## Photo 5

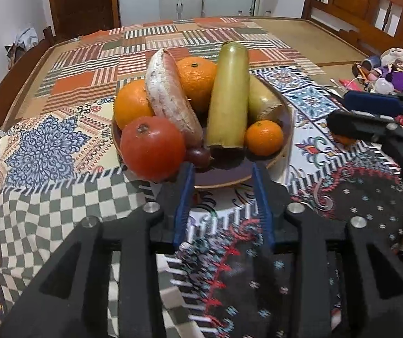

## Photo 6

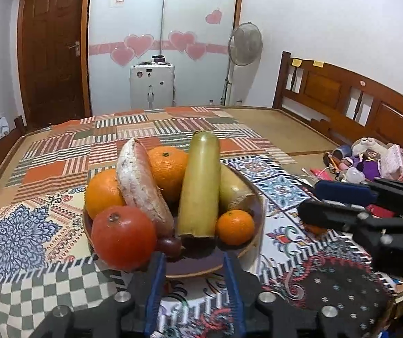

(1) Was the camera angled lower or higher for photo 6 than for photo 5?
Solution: higher
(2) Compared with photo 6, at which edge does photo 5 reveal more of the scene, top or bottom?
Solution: bottom
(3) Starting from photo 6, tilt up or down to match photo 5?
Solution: down
